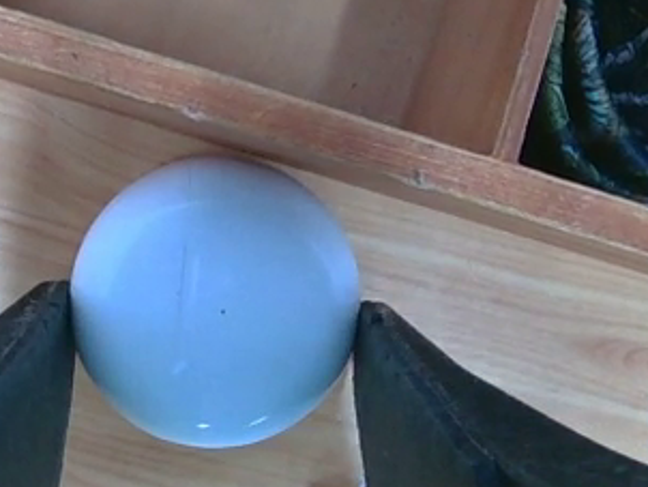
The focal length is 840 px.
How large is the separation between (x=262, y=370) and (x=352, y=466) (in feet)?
0.135

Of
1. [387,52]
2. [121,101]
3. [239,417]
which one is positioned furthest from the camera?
[387,52]

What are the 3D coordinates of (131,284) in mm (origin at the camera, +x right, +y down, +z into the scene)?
(-30, 6, 129)

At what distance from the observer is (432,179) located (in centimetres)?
11.1

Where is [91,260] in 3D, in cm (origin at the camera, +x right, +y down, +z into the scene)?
(-3.7, 0.3, 13.1)

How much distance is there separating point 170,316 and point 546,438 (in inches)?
2.43

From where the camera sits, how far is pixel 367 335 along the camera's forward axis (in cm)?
14.0

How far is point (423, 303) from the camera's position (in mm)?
164

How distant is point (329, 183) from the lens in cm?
15.8

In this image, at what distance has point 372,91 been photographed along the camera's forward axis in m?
0.155

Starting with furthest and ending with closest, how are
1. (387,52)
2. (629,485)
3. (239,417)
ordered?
(387,52) → (239,417) → (629,485)

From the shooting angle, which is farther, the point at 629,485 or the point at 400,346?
the point at 400,346

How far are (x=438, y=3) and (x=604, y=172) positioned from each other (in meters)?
0.048

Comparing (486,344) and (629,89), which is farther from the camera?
(486,344)

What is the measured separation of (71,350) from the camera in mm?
146

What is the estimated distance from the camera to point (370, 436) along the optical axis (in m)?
0.146

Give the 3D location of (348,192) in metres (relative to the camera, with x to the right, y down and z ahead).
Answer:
(0.004, -0.010, 0.159)

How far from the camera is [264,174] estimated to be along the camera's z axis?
139 millimetres

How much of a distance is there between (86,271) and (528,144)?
0.231ft

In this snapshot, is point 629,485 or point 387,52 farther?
point 387,52

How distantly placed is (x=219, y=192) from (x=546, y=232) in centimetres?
5.0

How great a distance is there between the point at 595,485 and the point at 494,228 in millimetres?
89

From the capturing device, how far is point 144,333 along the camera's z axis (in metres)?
0.129
